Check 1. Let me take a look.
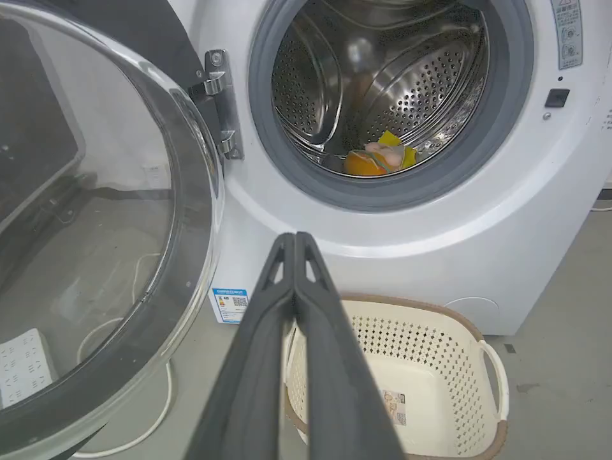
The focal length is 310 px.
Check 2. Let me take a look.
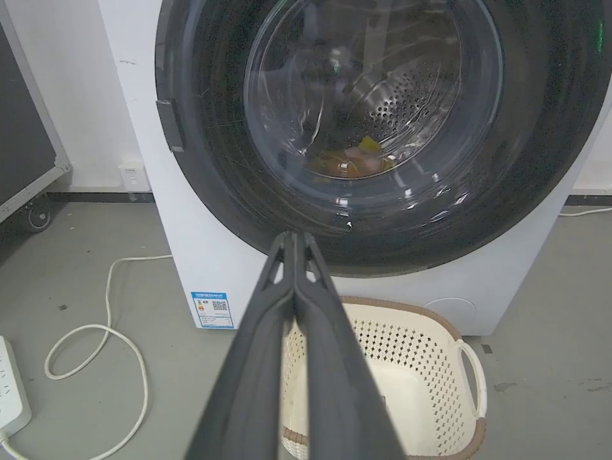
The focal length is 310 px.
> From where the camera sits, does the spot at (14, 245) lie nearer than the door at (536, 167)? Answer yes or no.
No
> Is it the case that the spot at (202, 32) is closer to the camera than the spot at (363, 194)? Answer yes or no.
Yes
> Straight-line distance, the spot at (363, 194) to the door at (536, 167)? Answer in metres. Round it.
About 0.22 metres
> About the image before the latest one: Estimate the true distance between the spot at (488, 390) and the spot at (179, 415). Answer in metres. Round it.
About 0.51 metres
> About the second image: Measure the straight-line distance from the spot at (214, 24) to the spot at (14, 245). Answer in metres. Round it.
About 1.10 metres
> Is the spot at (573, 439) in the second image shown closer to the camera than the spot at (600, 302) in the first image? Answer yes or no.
Yes
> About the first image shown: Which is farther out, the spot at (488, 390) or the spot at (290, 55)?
The spot at (290, 55)
